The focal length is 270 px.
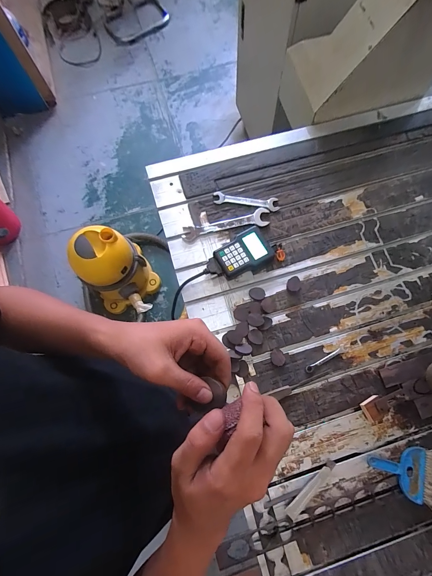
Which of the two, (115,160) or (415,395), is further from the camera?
(115,160)

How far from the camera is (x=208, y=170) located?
880 mm

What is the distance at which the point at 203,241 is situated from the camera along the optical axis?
31.48 inches

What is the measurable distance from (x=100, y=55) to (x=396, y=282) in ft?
8.169

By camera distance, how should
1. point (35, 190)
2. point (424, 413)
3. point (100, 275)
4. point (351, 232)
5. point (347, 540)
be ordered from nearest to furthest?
point (347, 540), point (424, 413), point (351, 232), point (100, 275), point (35, 190)

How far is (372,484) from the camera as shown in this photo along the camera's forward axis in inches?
21.21

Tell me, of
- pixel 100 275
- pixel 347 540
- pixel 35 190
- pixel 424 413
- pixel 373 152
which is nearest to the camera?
pixel 347 540

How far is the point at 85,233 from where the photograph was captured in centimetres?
126.0

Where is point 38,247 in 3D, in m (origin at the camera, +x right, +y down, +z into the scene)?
(-1.024, -0.197, 1.724)

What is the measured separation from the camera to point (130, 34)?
7.469 ft

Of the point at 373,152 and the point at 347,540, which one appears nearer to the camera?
the point at 347,540

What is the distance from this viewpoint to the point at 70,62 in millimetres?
2241

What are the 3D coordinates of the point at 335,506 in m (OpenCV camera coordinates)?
(0.289, 0.524, 0.527)

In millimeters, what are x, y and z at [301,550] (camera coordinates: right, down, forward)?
(199, 605, 498)

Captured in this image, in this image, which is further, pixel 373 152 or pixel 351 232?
pixel 373 152

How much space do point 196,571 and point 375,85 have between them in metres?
1.168

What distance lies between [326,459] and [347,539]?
0.176 m

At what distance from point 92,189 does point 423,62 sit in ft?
5.482

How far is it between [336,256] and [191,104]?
69.90 inches

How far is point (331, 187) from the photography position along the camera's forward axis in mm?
841

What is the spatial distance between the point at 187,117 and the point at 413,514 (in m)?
2.303

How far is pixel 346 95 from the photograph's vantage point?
0.864m

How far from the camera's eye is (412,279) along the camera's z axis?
0.721 m
